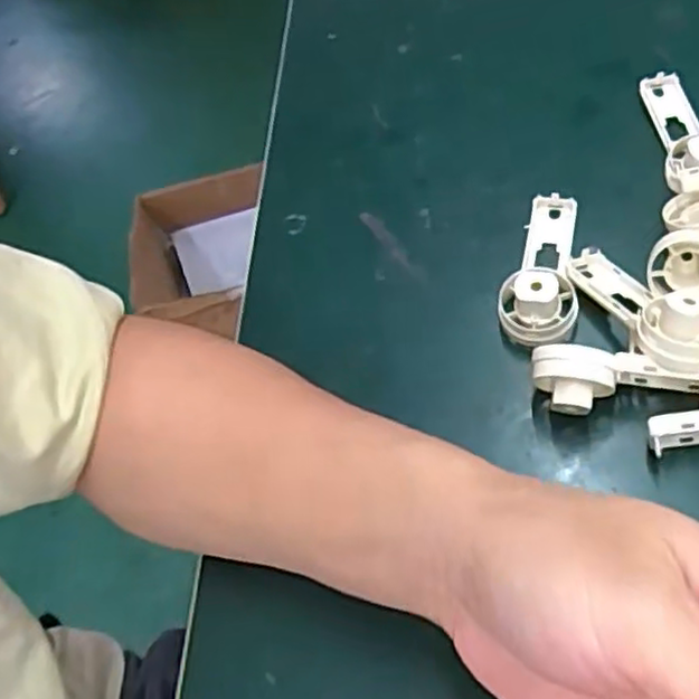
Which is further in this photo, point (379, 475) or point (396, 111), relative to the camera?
point (396, 111)

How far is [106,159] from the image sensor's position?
1893 millimetres

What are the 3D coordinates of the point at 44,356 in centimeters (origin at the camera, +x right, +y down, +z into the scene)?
(-11.6, -0.2, 32.6)

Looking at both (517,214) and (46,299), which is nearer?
(46,299)

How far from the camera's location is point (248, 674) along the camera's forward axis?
334mm

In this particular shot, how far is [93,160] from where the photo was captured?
189.8 cm

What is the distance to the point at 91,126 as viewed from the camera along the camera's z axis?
193.0 cm

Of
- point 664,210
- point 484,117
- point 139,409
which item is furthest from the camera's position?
point 484,117

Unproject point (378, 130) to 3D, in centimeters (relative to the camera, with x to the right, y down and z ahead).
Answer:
(2.0, -14.5, 47.9)

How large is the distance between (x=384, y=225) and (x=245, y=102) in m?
1.506

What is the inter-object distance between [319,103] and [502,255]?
179mm

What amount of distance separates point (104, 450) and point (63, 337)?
0.049 m

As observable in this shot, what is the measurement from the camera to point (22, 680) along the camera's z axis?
0.360m

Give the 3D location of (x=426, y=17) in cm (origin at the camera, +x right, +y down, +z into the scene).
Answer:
(5.8, -25.1, 53.3)

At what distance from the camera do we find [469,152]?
449 millimetres

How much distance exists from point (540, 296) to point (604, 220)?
0.256 feet

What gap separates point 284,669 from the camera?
0.333 metres

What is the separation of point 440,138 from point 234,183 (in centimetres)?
72.5

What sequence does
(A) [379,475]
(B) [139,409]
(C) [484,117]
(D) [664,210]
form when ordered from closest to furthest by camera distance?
(A) [379,475] → (B) [139,409] → (D) [664,210] → (C) [484,117]

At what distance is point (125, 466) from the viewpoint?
331 mm

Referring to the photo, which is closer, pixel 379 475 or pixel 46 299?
pixel 379 475

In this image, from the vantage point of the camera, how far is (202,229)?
1188 mm

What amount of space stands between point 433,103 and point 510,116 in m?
0.055
